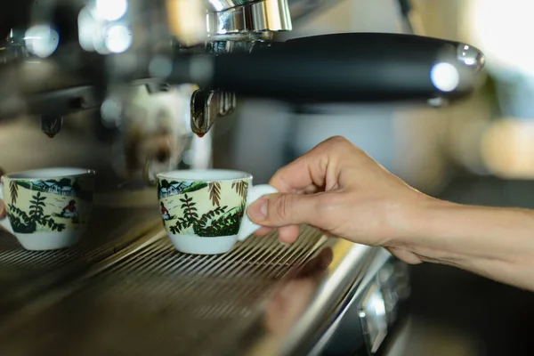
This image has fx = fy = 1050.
[INFO] pixel (147, 31) compared to the black rubber grip, nearer: The black rubber grip
[INFO] the espresso cup at (207, 208) camera range: 60.9cm
[INFO] depth reading for pixel (251, 198): 62.7cm
[INFO] Euclidean distance the black rubber grip at (340, 68) to the espresso cup at (207, 208): 11.6cm
